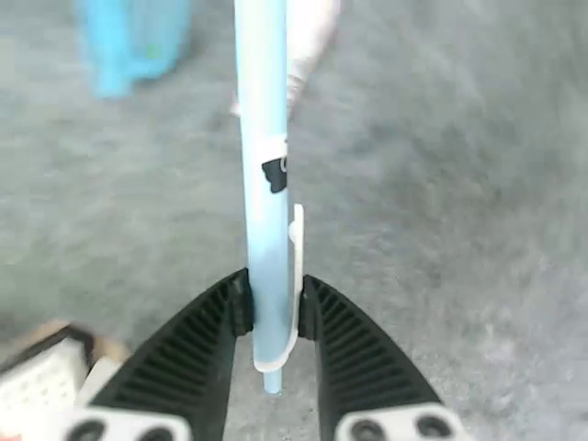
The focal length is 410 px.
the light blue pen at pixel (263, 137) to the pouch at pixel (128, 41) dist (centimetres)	12
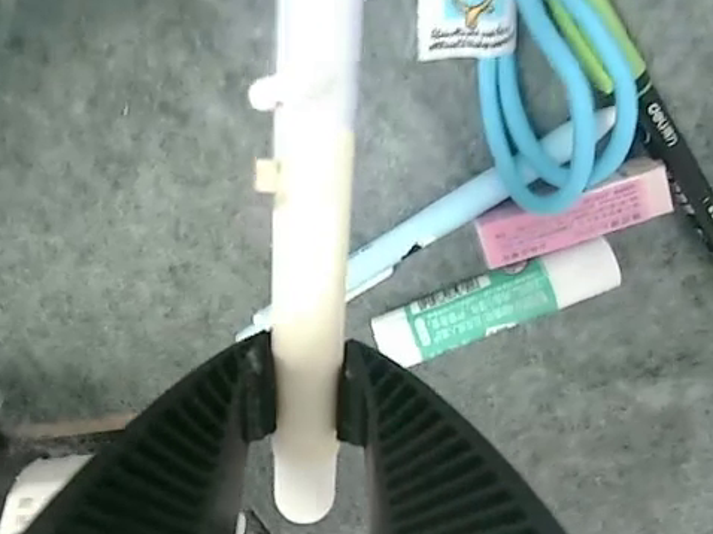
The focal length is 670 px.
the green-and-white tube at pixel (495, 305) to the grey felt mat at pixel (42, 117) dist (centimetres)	17
